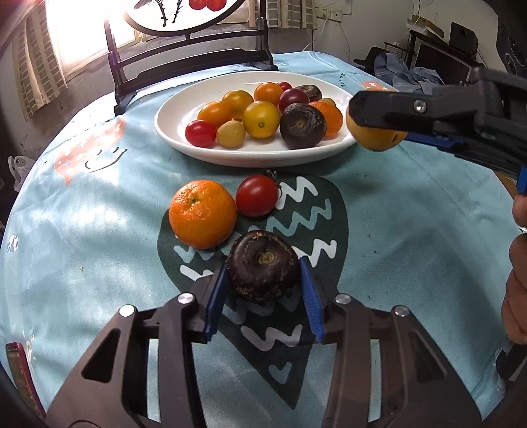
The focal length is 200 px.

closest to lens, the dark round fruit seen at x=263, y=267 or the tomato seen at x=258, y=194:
The dark round fruit.
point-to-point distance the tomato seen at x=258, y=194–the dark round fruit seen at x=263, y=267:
5.0 centimeters.
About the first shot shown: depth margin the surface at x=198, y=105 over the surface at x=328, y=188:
9.5 centimeters.
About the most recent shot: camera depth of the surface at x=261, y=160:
14.2 centimeters.
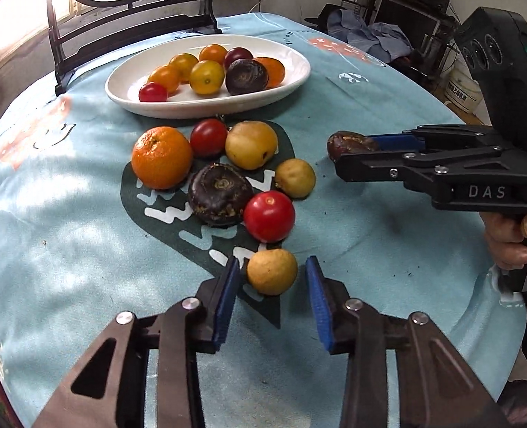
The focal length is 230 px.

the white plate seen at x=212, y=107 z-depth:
16.6 centimeters.
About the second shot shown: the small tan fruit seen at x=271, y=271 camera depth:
11.2 centimeters.
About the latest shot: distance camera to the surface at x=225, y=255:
13.4 centimeters.
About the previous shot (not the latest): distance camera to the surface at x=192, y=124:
17.4 centimeters.
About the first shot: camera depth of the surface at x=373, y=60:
79.0 centimeters.
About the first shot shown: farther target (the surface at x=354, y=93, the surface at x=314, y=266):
The surface at x=354, y=93.
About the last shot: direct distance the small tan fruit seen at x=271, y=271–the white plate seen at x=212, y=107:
13.5 centimeters.
